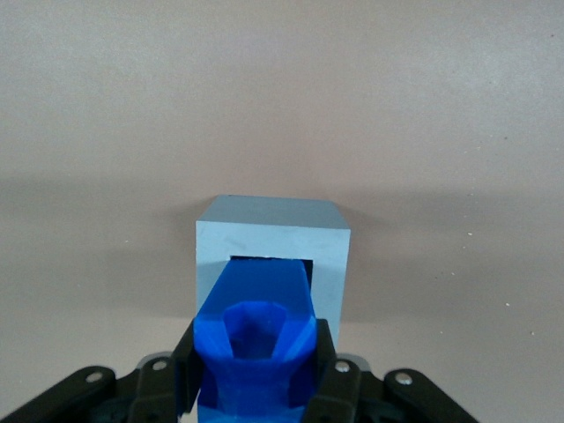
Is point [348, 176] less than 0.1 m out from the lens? no
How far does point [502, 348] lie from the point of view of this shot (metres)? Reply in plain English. That's 0.314 m.
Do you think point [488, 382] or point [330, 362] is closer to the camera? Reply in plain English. Closer: point [330, 362]
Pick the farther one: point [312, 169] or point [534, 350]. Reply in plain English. Farther: point [534, 350]
